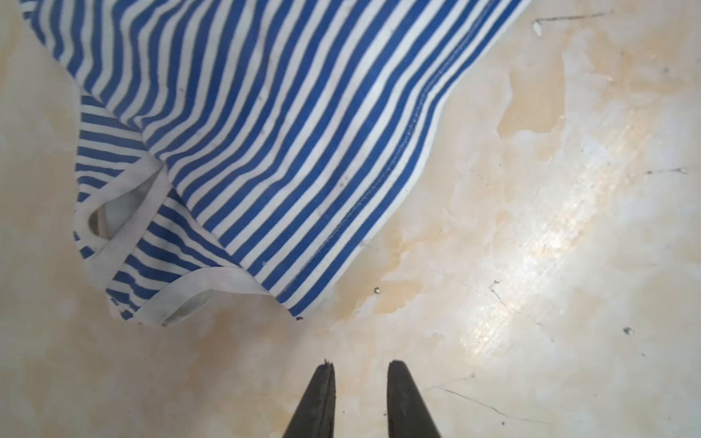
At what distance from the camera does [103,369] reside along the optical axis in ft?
0.633

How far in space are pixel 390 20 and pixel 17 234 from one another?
260mm

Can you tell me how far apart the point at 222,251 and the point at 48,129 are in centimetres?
13.8

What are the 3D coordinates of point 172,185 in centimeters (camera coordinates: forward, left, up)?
(15.1, 9.0, 1.6)

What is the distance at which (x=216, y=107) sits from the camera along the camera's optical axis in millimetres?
146

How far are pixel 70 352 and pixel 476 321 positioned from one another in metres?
0.255

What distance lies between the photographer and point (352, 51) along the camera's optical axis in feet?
0.462

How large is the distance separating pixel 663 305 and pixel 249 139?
21.5cm

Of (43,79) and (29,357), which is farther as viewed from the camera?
(29,357)

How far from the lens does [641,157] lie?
135 millimetres

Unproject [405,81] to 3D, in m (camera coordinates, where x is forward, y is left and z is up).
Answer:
(0.143, -0.027, 0.063)

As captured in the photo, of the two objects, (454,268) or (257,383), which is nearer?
(454,268)

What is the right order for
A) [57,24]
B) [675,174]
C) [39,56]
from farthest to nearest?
[39,56], [57,24], [675,174]

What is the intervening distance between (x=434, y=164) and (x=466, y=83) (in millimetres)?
39

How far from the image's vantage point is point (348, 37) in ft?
0.459

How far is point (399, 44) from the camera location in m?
0.140

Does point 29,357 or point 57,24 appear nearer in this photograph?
point 57,24

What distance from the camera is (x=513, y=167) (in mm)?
144

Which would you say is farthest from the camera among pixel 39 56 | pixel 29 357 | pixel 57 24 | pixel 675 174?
pixel 29 357

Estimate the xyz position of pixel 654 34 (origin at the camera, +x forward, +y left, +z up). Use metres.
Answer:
(0.130, -0.139, 0.079)

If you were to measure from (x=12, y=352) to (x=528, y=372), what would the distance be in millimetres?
326

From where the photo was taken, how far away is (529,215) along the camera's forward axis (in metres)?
0.145

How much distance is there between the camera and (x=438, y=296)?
155 millimetres
